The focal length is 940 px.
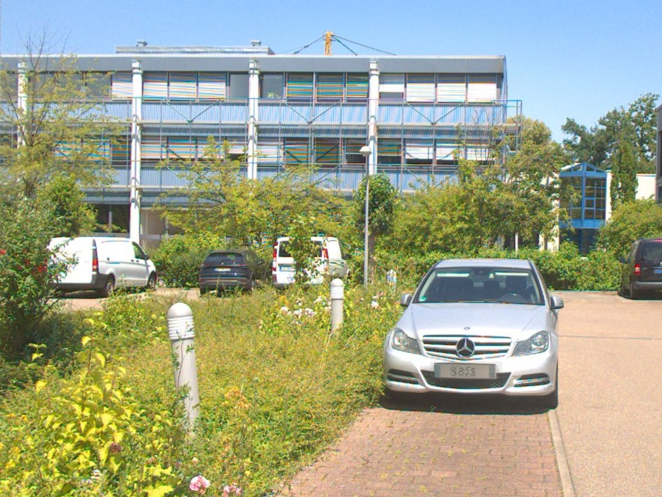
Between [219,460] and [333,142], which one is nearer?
[219,460]

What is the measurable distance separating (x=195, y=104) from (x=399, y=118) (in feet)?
34.0

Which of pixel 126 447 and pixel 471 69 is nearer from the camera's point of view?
pixel 126 447

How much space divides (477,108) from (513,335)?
37188 millimetres

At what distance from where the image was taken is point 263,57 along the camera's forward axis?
4883cm

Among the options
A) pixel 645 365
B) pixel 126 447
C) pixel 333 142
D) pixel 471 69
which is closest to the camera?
pixel 126 447

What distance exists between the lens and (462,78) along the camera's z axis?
149ft

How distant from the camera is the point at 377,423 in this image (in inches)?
340

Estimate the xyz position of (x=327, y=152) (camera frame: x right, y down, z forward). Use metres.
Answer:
(-0.17, -5.12, 52.71)

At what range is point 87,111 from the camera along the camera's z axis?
42.0 meters

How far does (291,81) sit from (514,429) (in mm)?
41083

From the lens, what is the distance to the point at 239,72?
47.2 metres

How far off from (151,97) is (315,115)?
8490mm

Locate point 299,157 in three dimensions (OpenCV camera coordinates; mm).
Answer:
(-1548, -4301, 46914)

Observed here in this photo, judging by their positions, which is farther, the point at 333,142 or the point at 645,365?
the point at 333,142

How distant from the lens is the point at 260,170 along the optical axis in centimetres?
4724

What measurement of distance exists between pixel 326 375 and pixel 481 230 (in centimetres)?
2666

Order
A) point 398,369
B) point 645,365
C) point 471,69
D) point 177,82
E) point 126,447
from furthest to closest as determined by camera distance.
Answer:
point 177,82, point 471,69, point 645,365, point 398,369, point 126,447

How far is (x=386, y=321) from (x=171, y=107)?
126ft

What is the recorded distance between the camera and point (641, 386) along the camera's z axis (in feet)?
35.6

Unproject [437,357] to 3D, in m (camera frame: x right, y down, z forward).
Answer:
(1.03, 1.00, 9.03)

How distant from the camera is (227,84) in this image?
156 ft

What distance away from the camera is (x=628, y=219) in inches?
1575
